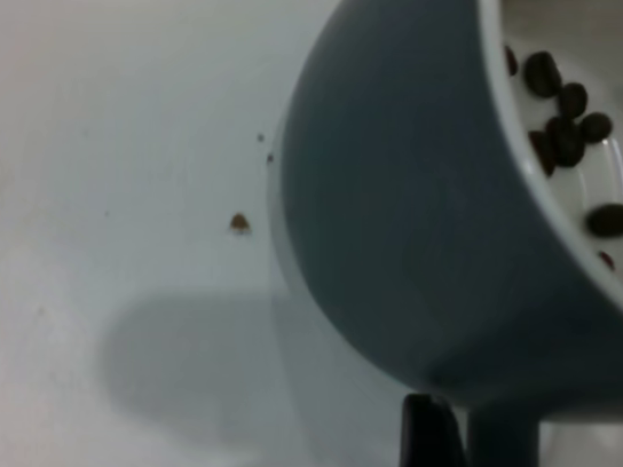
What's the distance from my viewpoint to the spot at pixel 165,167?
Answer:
around 14.6 centimetres
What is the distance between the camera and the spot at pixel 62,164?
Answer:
around 14.1 centimetres
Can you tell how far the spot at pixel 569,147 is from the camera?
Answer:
around 17.2 centimetres
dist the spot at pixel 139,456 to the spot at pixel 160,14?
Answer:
around 9.2 centimetres
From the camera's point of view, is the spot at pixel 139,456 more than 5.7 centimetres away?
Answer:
yes
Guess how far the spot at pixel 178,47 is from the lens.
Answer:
around 14.9 centimetres
